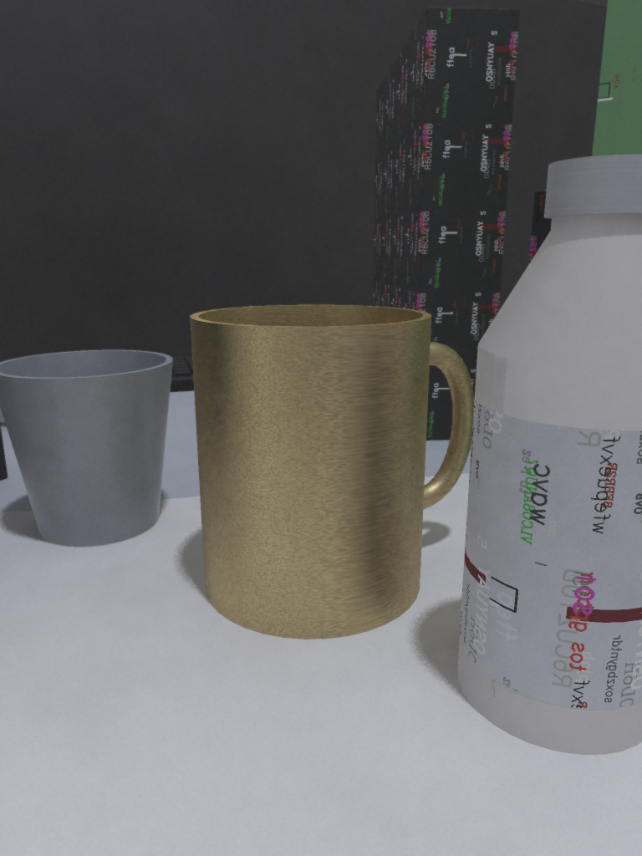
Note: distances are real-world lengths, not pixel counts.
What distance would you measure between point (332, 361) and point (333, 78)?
38.30 inches

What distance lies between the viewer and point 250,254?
1.03 m

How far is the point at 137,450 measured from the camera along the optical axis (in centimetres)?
29.7

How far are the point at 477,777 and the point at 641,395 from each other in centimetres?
10.7

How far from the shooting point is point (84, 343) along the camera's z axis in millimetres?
955

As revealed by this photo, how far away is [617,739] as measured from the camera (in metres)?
0.18

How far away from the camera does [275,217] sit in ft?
3.38

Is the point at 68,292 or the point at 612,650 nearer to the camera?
the point at 612,650

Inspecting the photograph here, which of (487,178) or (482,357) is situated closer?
(482,357)

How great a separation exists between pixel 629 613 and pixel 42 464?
240 millimetres

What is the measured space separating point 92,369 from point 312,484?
0.18m

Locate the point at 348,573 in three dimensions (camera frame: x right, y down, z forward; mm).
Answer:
(10, 51, 224)

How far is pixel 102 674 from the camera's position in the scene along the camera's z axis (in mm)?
210

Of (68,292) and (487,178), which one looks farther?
(68,292)

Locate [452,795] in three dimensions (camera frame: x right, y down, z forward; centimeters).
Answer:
(3.4, 9.4, 16.3)

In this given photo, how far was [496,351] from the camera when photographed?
0.17 m

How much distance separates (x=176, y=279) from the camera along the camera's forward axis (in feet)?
3.24
